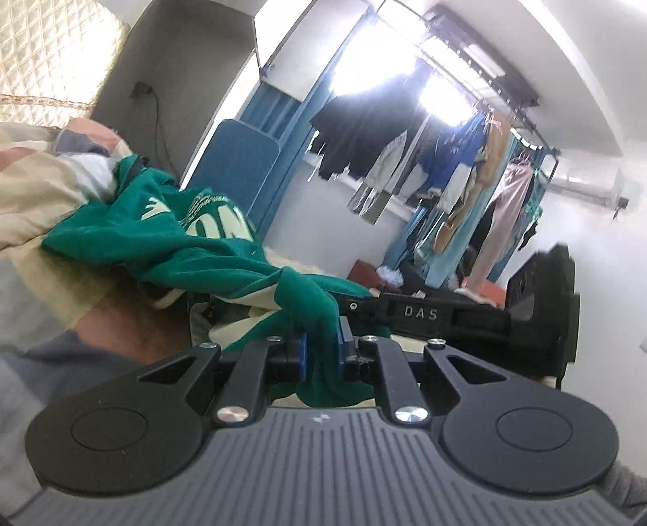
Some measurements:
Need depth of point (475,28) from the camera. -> around 167.5 cm
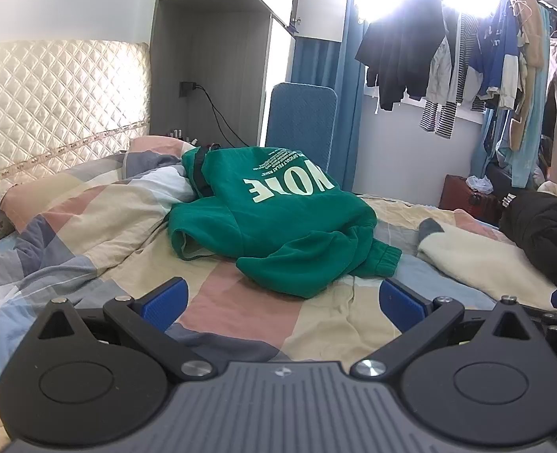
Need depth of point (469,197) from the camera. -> around 196.7 cm
